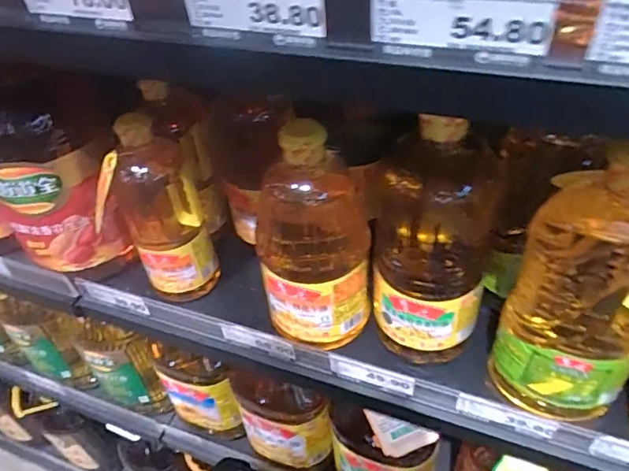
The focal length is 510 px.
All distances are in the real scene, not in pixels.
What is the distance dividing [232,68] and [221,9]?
0.165ft

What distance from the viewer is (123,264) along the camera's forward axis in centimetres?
69.2

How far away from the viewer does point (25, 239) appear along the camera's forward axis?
0.628 meters

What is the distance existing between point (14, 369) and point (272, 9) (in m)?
1.031

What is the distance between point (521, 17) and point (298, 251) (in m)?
0.365

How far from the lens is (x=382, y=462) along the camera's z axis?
690mm

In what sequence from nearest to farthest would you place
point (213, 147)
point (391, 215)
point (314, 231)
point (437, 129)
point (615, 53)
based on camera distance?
point (615, 53)
point (437, 129)
point (391, 215)
point (314, 231)
point (213, 147)

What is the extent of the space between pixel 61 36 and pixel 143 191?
0.213 m

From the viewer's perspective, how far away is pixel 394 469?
27.53 inches

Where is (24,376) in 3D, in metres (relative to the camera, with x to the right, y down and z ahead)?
(-0.585, 0.285, 1.032)

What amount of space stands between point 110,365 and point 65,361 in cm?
18.4

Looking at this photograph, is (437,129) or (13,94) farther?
(13,94)

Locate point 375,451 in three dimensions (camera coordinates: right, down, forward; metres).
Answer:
(0.082, 0.290, 0.686)

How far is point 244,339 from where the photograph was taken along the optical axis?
1.938 feet

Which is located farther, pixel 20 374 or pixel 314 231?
pixel 20 374

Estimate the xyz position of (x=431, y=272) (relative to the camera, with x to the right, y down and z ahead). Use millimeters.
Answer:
(111, 35, 485)

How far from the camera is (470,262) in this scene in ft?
1.566

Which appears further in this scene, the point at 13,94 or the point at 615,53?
the point at 13,94

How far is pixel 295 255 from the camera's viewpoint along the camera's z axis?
574mm

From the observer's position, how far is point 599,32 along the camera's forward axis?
24.1 centimetres

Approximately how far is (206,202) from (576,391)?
473 mm

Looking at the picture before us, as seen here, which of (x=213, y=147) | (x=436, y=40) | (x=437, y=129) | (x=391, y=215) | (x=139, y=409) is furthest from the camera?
(x=139, y=409)

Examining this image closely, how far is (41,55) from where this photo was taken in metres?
0.379
